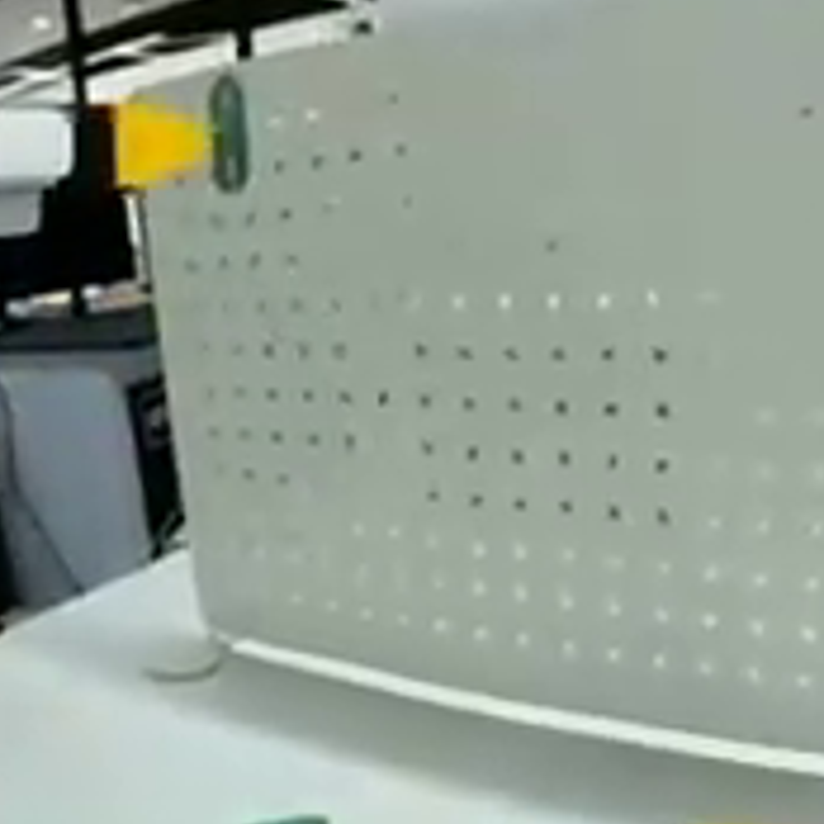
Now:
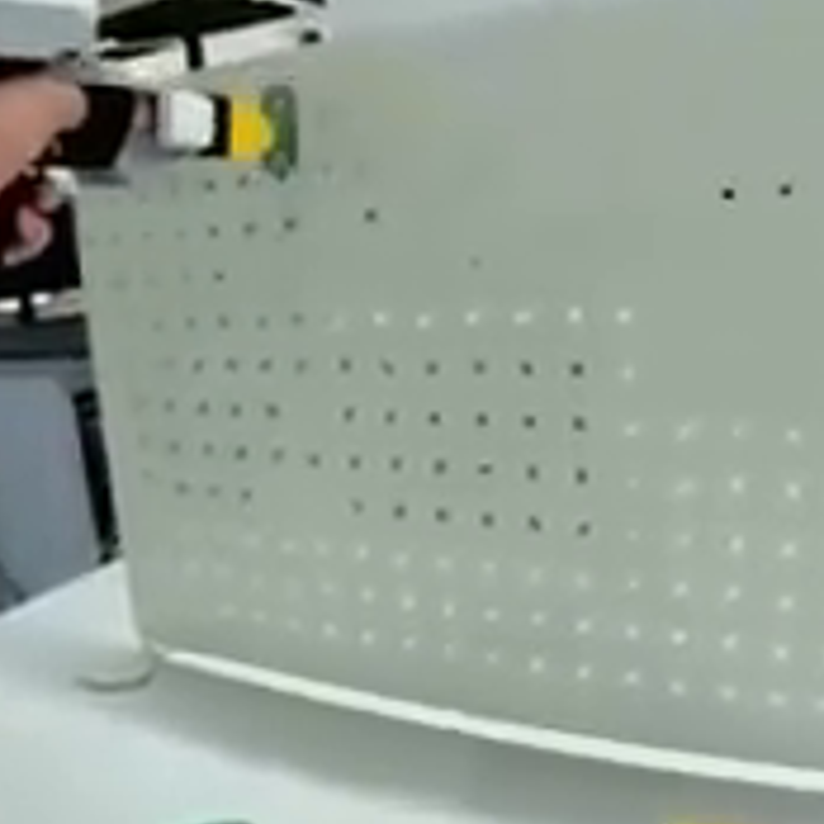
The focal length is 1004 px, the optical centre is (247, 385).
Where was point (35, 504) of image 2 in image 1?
[91, 495]
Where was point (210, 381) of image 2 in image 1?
[281, 367]
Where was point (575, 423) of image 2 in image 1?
[657, 411]
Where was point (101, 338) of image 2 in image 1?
[170, 324]
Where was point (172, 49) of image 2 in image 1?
[220, 44]
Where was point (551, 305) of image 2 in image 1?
[628, 291]
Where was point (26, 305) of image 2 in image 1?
[77, 297]
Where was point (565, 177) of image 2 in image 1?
[644, 160]
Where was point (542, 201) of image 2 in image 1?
[620, 184]
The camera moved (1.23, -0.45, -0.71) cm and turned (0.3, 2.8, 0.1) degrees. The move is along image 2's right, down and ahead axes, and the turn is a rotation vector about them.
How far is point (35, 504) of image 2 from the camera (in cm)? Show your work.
In image 1: (91, 495)
Lens distortion: small
Without the rotation = (91, 495) rotated by (-0.3, -2.8, -0.1) degrees = (40, 502)
Disparity in x = 40 − 35 = 5 px, too small to triangulate
Depth by eye ≈ 251.3 cm
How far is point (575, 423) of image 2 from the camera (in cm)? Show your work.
In image 1: (657, 411)
Lens distortion: too large to triangulate
Depth by eye ≈ 45.2 cm
